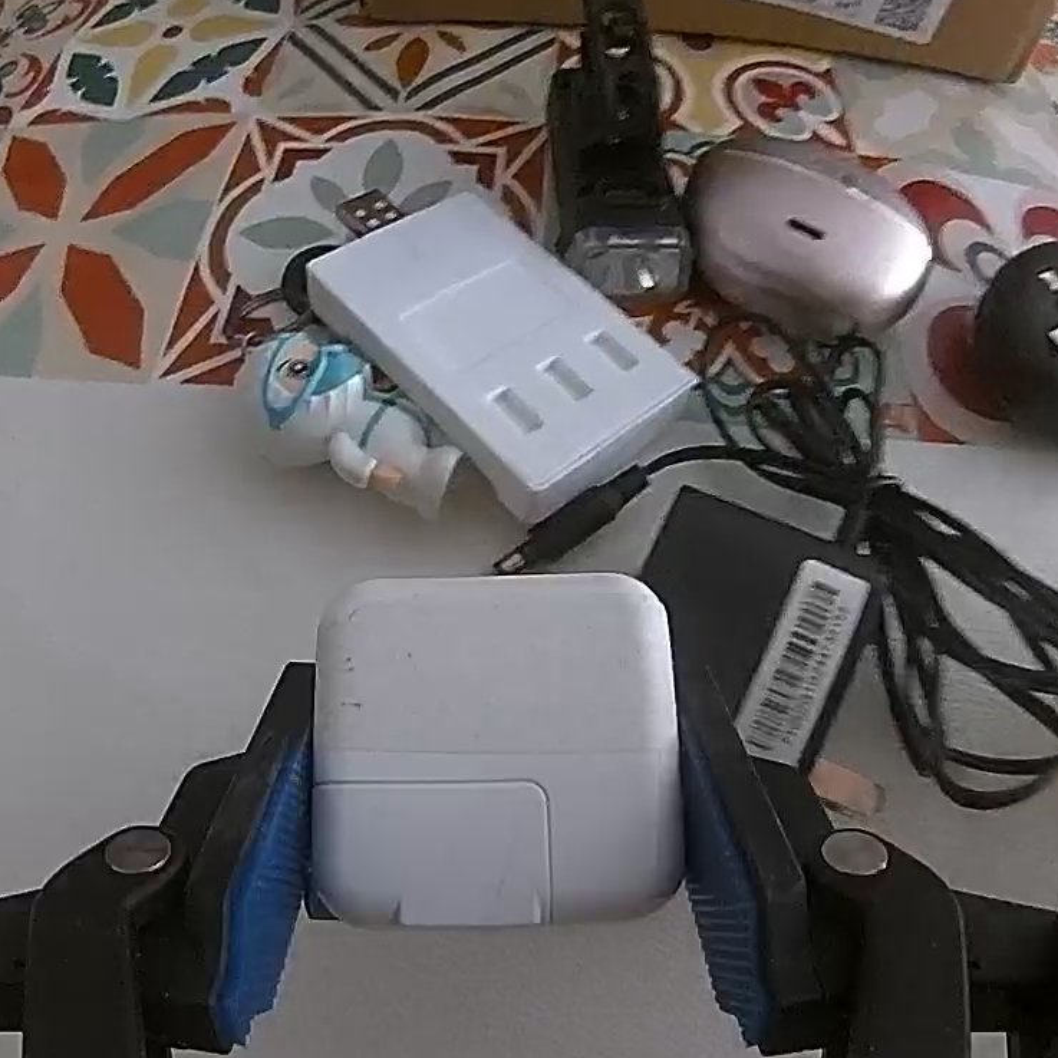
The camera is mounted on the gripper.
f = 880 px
To pan the camera from the grey mouse toward the white charger cube at (x=491, y=721), which way should it turn, right or left? Format: JSON
Answer:
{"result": "left"}
Which of the white charger cube at (x=491, y=721) or the grey mouse would a ball rolled straight from the camera at constant speed hit first, if aimed at each in turn? Format: JSON
Answer:
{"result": "the white charger cube"}
After spinning the image a half circle, would the grey mouse lie left or right of centre? Format: JSON
Answer:
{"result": "left"}
In a depth map where nearer surfaces are rendered brighter, which of the grey mouse or the white charger cube at (x=491, y=721) would appear brighter? Format: JSON
Answer:
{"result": "the white charger cube"}
Trimming the picture strip by strip from its top, does the white charger cube at (x=491, y=721) survive longer than the grey mouse? Format: JSON
Answer:
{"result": "yes"}
If a horizontal line sweeps down the photo from its top edge, which would it touch first, the white charger cube at (x=491, y=721) or the grey mouse? Format: JSON
Answer:
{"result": "the grey mouse"}
